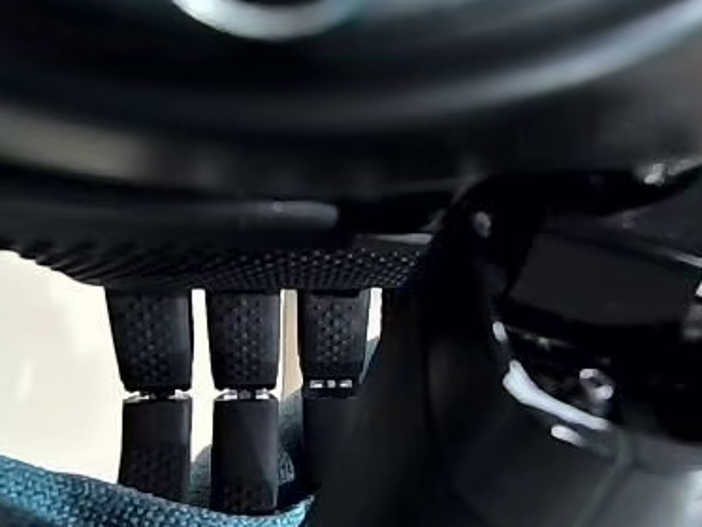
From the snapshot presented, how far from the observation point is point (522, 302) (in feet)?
0.221

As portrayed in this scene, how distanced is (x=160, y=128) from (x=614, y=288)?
0.052 m

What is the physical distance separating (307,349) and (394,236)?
0.065 meters

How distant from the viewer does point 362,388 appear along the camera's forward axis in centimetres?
7.3

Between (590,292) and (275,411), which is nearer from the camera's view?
(590,292)

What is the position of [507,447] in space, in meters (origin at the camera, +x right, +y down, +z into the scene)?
(0.015, 0.018, 0.054)

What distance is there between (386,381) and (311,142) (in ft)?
0.095

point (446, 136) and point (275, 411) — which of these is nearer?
point (446, 136)

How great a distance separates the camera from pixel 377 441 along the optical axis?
0.068m

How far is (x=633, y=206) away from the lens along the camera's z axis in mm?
66

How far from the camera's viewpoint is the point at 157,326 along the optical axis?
0.405ft

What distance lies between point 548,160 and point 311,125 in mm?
25

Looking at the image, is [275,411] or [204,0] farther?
[275,411]

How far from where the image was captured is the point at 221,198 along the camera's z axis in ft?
0.214

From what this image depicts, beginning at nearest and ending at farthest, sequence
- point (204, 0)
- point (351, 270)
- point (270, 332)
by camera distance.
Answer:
point (204, 0), point (351, 270), point (270, 332)

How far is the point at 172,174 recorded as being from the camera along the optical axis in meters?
0.061

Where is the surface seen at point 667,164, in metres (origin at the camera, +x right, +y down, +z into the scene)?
(0.033, -0.010, 0.065)

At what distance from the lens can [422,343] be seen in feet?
0.206

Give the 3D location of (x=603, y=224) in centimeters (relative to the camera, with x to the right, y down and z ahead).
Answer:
(2.7, -0.4, 6.5)

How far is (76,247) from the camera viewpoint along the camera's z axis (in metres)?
0.075

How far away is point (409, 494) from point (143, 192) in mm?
45

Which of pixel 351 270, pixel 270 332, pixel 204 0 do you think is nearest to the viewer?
pixel 204 0

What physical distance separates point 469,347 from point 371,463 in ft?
0.070
